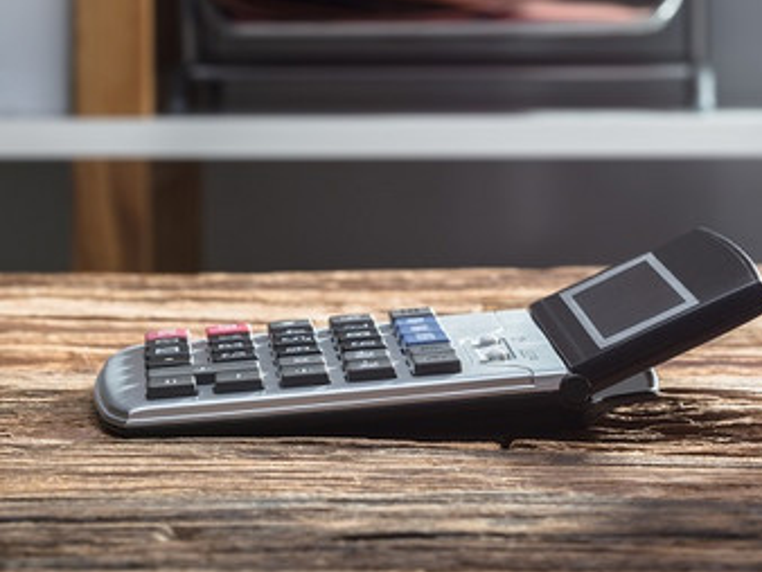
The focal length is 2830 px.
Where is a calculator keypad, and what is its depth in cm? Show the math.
Pixel: (303, 354)
Opposite edges: (145, 363), (506, 345)
Apparent span = √((506 − 145)² + (363 − 345)²) = 361 px
Actual span ≈ 9.3 cm
Distance from the camera = focal length × actual span / apparent span = 2830 × 9.3 / 361 = 72.9 cm
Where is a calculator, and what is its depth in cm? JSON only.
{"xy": [440, 356], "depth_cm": 72.0}
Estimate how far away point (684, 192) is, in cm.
170.7
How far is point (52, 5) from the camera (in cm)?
144.9
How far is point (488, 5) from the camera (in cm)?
145.8
